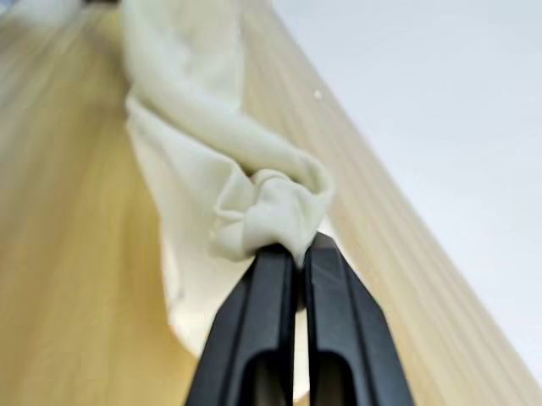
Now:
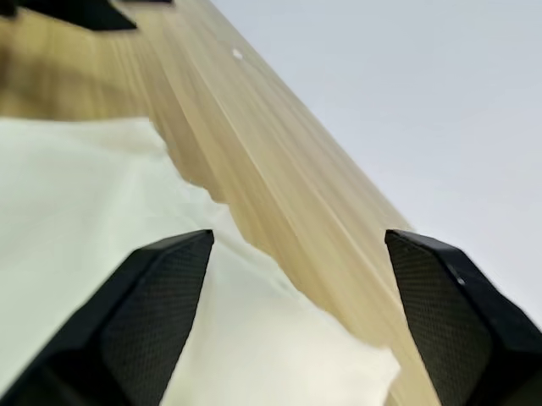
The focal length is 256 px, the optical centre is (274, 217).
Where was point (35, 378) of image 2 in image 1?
on the gripper
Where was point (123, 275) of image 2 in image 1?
on the gripper
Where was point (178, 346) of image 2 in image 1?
on the gripper
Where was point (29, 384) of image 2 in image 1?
on the gripper
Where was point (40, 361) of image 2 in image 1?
on the gripper
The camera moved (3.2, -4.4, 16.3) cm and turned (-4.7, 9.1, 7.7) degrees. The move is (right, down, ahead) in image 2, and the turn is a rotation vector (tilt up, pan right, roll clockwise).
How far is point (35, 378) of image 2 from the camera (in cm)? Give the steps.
Match in image 1: it moves with the camera, so can't triangulate
Depth ≈ 3.8 cm
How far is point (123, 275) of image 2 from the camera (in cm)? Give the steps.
Match in image 1: it moves with the camera, so can't triangulate
Depth ≈ 5.9 cm
